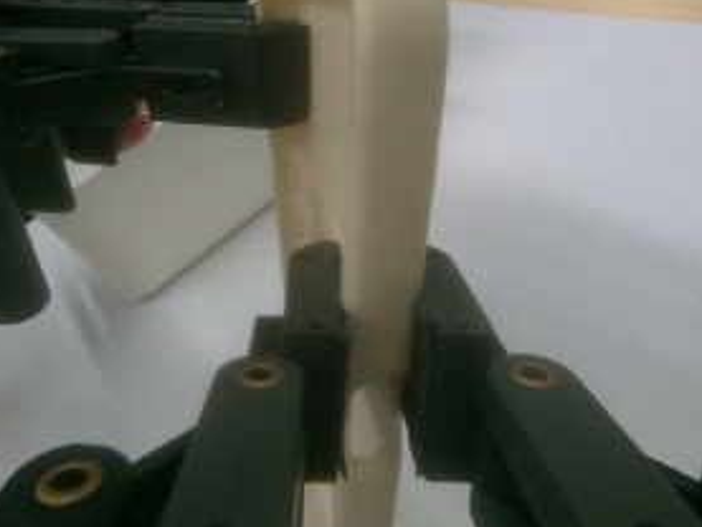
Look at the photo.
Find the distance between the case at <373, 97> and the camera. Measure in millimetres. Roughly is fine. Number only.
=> 71
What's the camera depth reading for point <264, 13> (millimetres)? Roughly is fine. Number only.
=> 110
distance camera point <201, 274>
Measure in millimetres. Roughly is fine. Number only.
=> 352
